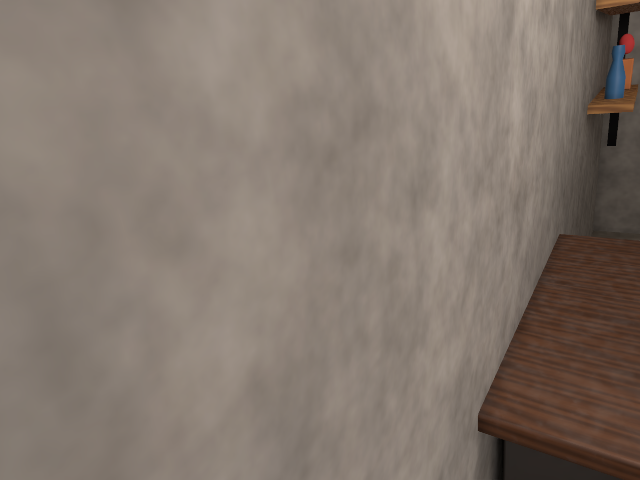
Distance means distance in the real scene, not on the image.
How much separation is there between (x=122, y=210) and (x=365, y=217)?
0.322 metres

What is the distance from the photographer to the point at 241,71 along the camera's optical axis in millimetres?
358

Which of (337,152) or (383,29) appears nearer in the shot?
(337,152)

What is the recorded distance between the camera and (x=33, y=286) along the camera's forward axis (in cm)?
24.7

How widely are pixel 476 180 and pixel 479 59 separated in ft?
0.772

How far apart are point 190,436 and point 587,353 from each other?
1.323 meters

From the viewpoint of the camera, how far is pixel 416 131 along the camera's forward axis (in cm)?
65.1

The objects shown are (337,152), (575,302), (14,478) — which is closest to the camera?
(14,478)

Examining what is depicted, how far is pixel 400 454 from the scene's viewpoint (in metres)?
0.727

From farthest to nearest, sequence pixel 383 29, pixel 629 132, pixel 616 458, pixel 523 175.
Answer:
pixel 629 132 → pixel 523 175 → pixel 616 458 → pixel 383 29

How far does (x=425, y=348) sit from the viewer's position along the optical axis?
0.774 m

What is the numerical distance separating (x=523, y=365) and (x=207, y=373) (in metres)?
1.189

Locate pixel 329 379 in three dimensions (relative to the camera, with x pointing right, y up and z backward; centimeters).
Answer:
(1.1, -16.3, -51.9)

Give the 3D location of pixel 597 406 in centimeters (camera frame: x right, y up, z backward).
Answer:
(69.7, -41.8, -111.8)

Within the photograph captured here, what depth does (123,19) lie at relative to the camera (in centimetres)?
27.4

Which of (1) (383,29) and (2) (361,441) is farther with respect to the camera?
(2) (361,441)

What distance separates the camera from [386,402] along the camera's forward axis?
66.0 centimetres

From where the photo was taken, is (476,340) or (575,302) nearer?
(476,340)

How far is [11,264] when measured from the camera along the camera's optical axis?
0.777ft

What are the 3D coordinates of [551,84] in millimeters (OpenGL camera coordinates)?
(810, 544, -1557)

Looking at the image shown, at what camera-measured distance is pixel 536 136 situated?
1424mm

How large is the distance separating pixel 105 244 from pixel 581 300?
5.575 feet

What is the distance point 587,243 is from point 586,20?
1120 mm
